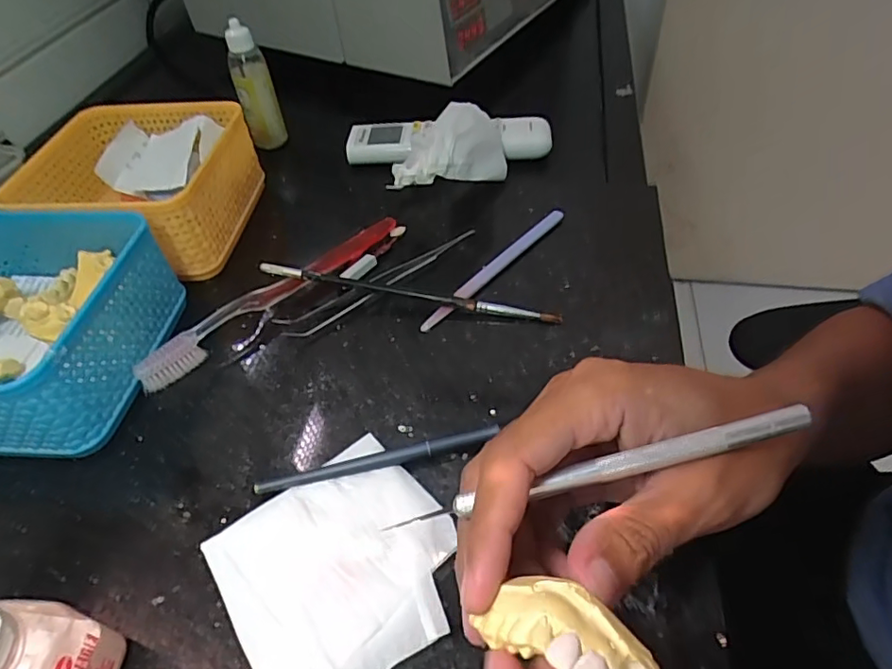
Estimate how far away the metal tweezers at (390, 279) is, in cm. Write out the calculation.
Edge pixels: (271, 323), (474, 232)
Actual span parallel to the image plane ≈ 14.3 cm
Apparent span = √((474 - 271)² + (323 - 232)²) = 222 px
Focal length ≈ 560 px
Depth = focal length × actual span / apparent span = 560 × 14.3 / 222 = 36.1 cm
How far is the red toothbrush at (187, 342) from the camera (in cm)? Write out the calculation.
Edge pixels: (139, 382), (389, 218)
Actual span parallel to the image plane ≈ 18.7 cm
Apparent span = √((389 - 139)² + (382 - 218)²) = 299 px
Depth = focal length × actual span / apparent span = 560 × 18.7 / 299 = 35.0 cm
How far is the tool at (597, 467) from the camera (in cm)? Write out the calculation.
Edge pixels: (385, 530), (810, 415)
Actual span parallel to the image plane ≈ 14.2 cm
Apparent span = √((810 - 385)² + (530 - 415)²) = 440 px
Depth = focal length × actual span / apparent span = 560 × 14.2 / 440 = 18.1 cm
